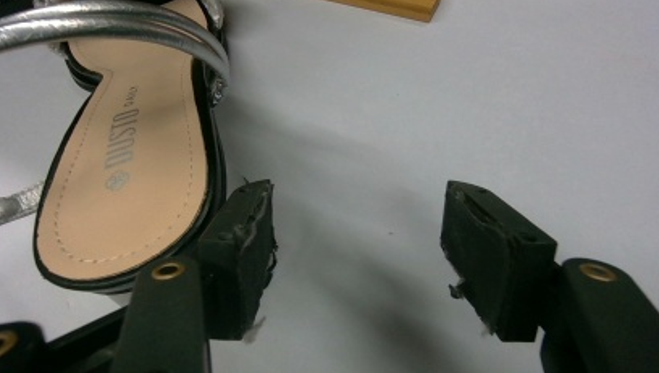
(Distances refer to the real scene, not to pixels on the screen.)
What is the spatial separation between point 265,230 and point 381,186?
0.256 feet

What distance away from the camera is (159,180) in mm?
99

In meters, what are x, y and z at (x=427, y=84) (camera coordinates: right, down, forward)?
(0.050, -0.052, 0.178)

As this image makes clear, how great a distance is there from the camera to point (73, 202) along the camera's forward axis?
98mm

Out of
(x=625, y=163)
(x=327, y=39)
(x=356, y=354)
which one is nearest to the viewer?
(x=356, y=354)

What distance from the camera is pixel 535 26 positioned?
0.19 meters

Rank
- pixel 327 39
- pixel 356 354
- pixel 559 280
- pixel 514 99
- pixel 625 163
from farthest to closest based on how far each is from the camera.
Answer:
pixel 327 39, pixel 514 99, pixel 625 163, pixel 356 354, pixel 559 280

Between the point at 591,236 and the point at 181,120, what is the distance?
156mm

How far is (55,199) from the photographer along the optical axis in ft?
0.33

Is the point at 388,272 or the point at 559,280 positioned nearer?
the point at 559,280

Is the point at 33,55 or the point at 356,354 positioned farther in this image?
the point at 33,55

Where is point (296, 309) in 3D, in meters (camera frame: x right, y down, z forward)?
(-0.012, 0.045, 0.130)

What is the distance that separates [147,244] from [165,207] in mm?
11

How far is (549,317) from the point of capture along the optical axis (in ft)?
0.23

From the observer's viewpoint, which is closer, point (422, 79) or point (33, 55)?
point (422, 79)

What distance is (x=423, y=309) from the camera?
0.13m

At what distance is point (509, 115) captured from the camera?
0.17 metres

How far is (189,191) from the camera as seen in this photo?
0.10 metres

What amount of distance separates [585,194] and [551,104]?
48 millimetres

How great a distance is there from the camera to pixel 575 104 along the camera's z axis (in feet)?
0.54

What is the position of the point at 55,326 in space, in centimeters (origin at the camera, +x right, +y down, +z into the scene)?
(-10.6, 5.4, 13.4)

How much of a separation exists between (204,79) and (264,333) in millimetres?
97

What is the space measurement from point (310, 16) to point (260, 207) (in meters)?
0.17
